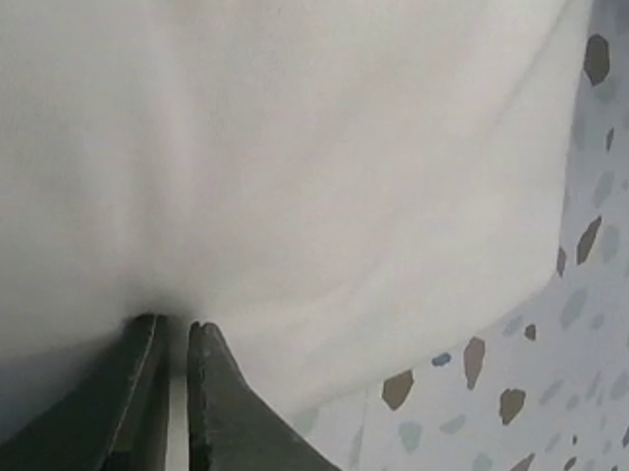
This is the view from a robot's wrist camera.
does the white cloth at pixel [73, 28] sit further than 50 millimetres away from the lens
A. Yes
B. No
A.
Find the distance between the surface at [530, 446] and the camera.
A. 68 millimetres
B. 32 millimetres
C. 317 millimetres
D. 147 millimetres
C.
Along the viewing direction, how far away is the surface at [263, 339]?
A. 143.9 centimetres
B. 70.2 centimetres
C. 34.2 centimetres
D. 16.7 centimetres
D.
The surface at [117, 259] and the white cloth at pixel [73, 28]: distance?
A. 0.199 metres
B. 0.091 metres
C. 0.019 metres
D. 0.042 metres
D.
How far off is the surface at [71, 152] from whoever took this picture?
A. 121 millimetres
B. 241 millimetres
A.
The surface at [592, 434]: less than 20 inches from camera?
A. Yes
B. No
A.
